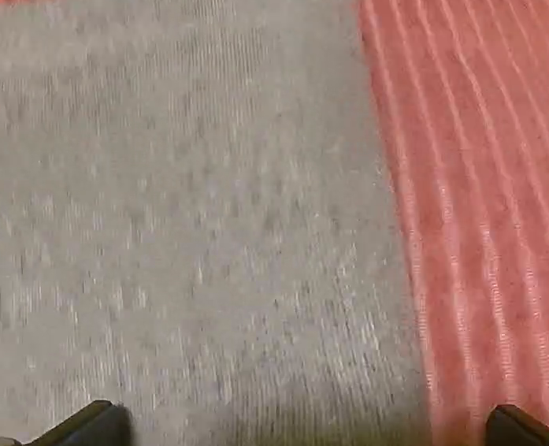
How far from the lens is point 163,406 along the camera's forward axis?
0.153 metres

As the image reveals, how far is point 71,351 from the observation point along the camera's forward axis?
0.166 meters

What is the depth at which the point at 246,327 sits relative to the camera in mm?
163

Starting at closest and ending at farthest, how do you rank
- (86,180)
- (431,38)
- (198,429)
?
(198,429), (86,180), (431,38)

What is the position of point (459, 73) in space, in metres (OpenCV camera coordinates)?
(0.083, -0.069, 0.252)

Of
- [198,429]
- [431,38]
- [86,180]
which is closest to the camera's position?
[198,429]

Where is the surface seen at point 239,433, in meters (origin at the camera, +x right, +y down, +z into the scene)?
(-0.009, 0.055, 0.146)

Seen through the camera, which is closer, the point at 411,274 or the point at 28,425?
the point at 28,425

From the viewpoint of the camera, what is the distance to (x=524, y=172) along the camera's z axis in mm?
215

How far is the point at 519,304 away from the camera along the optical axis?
0.601 ft

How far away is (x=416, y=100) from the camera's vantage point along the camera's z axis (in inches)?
9.46

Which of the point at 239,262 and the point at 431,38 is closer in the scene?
the point at 239,262

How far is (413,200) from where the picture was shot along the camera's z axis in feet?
0.684

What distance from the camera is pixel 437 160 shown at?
219 millimetres

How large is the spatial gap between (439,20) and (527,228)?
131 millimetres

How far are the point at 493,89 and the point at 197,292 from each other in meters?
0.163

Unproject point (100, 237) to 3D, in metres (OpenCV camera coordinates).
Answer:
(-0.055, 0.004, 0.181)

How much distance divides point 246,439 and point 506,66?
0.683 ft

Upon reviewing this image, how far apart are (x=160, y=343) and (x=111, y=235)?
0.040m

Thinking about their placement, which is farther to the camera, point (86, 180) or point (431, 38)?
point (431, 38)

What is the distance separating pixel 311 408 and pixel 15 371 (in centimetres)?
9.2

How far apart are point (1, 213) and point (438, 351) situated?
0.492 ft

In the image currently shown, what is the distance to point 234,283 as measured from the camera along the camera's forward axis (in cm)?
17.0
